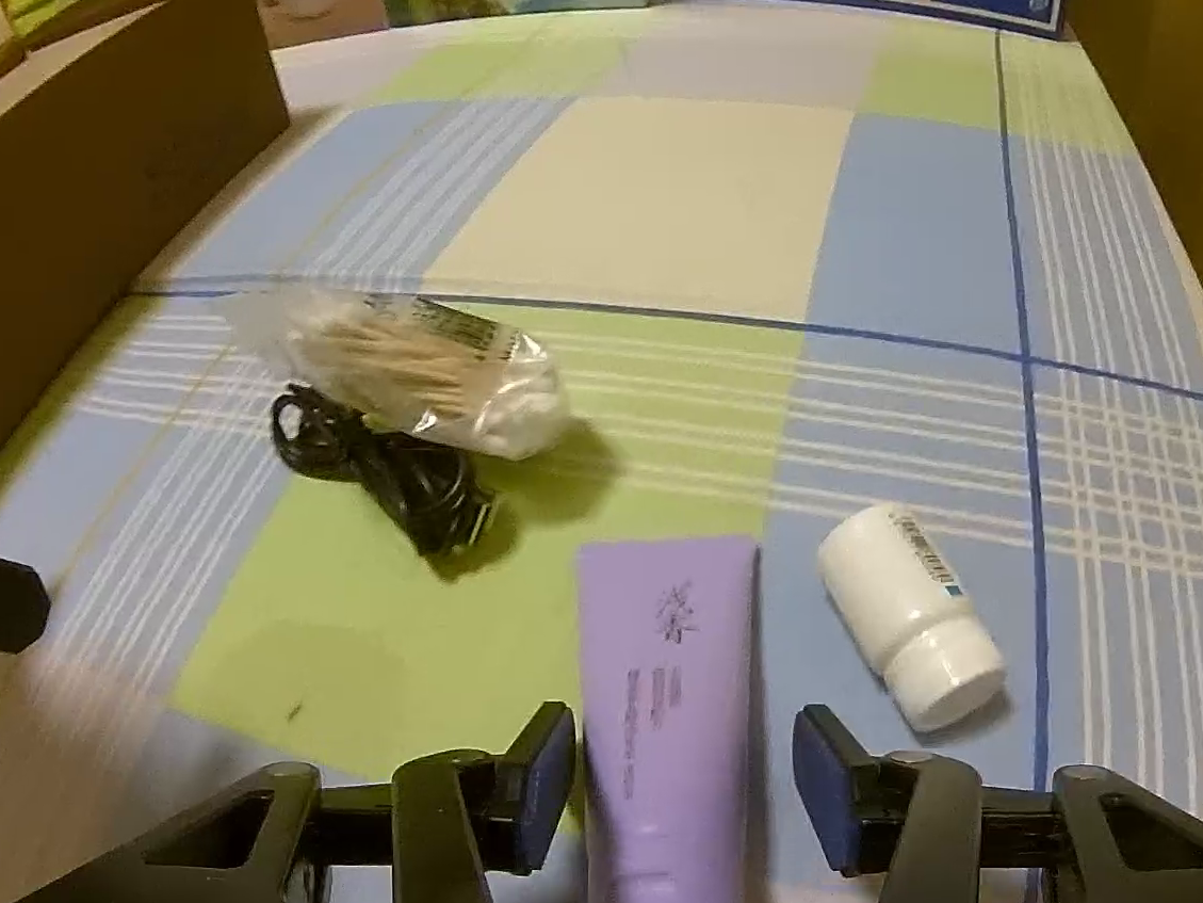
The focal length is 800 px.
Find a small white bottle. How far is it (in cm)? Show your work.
Location: (907, 613)
Edges: (851, 517), (966, 715)
Apparent size = sqrt((966 - 851)**2 + (715 - 517)**2) = 229 px
True size ~ 5.0 cm
Distance = focal length * true size / apparent size = 800 * 5.0 / 229 = 17.5 cm
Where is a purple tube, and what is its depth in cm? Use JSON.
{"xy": [664, 609], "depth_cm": 14.8}
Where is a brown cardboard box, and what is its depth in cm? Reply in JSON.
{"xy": [131, 151], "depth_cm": 28.4}
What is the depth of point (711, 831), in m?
0.13
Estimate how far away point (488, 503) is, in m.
0.20
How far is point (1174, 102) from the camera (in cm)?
50.7
